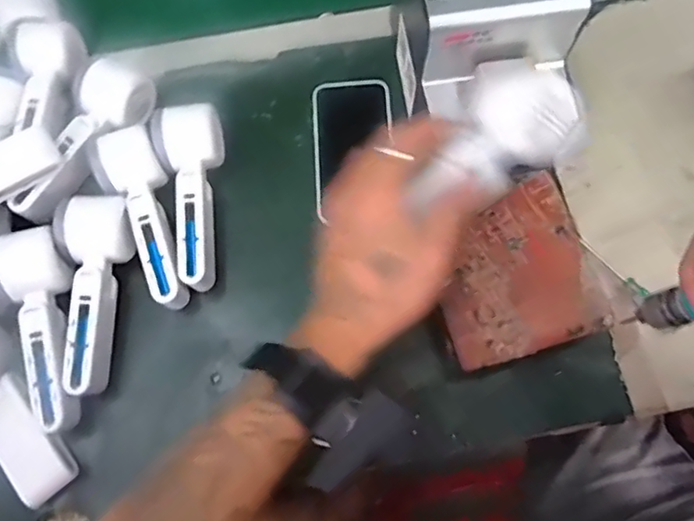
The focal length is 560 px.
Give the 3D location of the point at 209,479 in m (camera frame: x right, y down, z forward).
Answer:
(-0.073, 0.117, 0.299)

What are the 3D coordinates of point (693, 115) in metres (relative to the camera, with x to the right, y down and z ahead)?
(0.333, -0.139, 0.538)

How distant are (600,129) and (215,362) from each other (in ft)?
1.346

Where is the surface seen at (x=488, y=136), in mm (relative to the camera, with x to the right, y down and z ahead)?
(95, -84, 377)

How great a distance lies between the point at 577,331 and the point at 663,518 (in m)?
0.276

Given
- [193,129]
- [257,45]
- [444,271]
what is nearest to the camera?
[444,271]

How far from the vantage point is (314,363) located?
32.0 cm

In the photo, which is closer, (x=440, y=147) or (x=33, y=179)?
(x=440, y=147)

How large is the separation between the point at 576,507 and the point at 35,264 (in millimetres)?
569

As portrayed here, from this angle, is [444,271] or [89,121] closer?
[444,271]

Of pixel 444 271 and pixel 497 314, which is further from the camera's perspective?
pixel 497 314

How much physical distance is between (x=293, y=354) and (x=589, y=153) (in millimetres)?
355

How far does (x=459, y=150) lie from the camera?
0.375 meters

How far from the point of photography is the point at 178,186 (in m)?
0.485

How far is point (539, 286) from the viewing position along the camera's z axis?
0.454 m

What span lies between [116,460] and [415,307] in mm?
299

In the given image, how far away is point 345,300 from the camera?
33.1 centimetres

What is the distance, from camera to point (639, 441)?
0.603 m

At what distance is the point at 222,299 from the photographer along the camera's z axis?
1.662 feet

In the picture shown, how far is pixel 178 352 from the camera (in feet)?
1.620

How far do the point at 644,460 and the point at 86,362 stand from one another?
22.02 inches

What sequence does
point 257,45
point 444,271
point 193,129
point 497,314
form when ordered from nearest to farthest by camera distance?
point 444,271 < point 497,314 < point 193,129 < point 257,45

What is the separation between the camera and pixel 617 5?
55.9 cm
